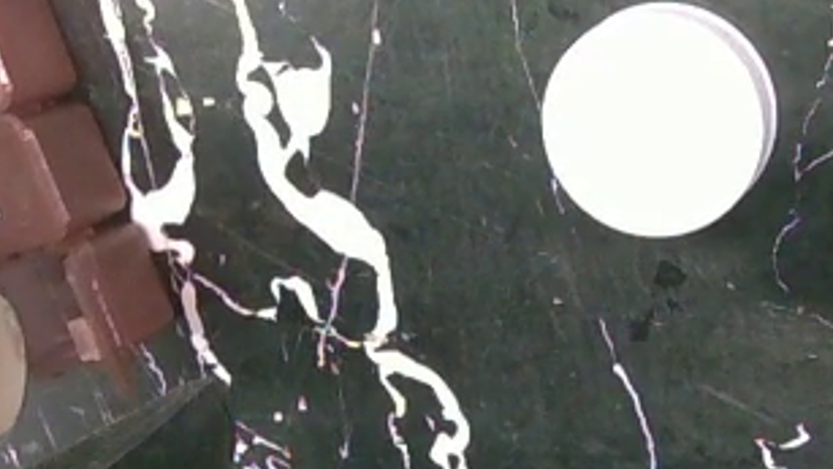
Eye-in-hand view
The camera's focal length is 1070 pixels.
Operator: How wide should I open the fingers to get around the white bottle cap at x=660, y=104 in centimeters? Round it. Answer in a sentence.
Robot: I'd estimate 4 centimetres.
Operator: Guess how far the white bottle cap at x=660, y=104 is from the lens. Measure in centimeters. Round it. Answer in a sentence.
Robot: It's about 18 centimetres away.
